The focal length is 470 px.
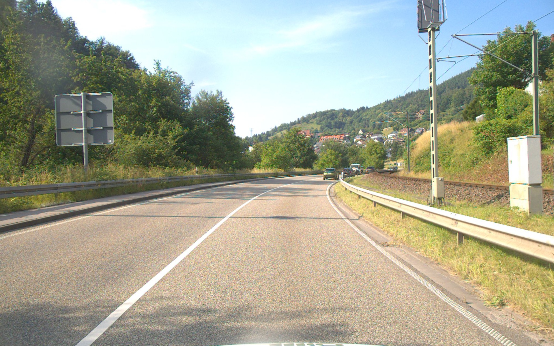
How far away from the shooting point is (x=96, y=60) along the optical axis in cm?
3065

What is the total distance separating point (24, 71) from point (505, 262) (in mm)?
27472

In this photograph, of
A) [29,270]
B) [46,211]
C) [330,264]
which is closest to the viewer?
[29,270]

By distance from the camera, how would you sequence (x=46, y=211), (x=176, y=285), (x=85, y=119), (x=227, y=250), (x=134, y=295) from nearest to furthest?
(x=134, y=295) < (x=176, y=285) < (x=227, y=250) < (x=46, y=211) < (x=85, y=119)

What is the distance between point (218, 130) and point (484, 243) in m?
42.9

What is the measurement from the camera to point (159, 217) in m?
14.1

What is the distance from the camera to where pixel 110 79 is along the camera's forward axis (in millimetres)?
31719

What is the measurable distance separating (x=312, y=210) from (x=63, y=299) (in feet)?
42.1

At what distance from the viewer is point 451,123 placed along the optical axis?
60.2 meters

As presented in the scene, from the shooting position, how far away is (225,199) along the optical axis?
2191 cm

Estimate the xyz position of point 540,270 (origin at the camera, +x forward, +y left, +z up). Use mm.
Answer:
(5940, -3296, -1221)

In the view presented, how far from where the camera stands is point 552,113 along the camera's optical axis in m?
30.7

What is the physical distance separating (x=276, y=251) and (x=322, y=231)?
3.10 meters

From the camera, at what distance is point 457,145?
167 feet

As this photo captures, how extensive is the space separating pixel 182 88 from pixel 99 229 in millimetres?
38599

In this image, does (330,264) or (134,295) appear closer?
(134,295)

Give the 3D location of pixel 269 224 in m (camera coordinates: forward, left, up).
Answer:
(13.01, 0.33, -1.44)

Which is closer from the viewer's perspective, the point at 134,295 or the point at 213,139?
the point at 134,295

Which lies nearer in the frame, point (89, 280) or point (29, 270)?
point (89, 280)

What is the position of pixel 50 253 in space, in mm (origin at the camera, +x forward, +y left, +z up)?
(8139, 4032, -1382)

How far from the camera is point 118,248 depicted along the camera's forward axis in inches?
343

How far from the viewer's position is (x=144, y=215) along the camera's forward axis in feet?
47.0

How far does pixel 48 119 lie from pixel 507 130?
3307 cm
